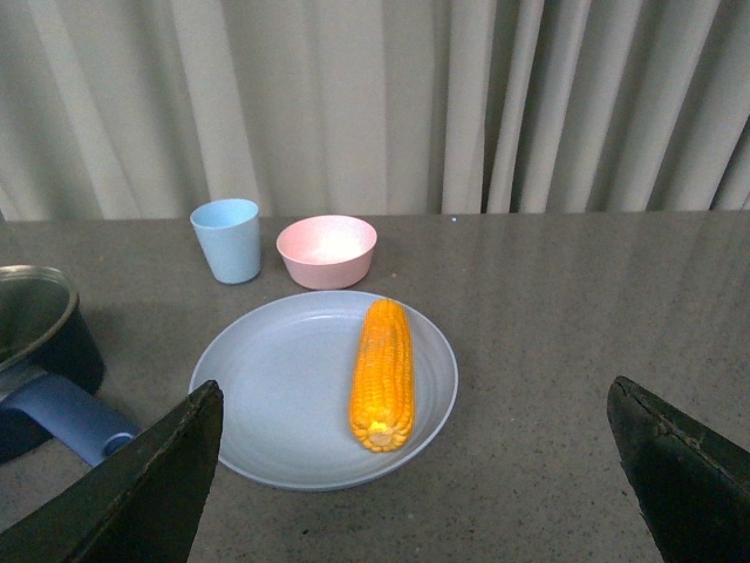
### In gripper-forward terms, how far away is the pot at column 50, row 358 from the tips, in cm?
21

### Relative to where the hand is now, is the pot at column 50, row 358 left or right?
left

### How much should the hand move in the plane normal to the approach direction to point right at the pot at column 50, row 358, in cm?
left 26, down 16

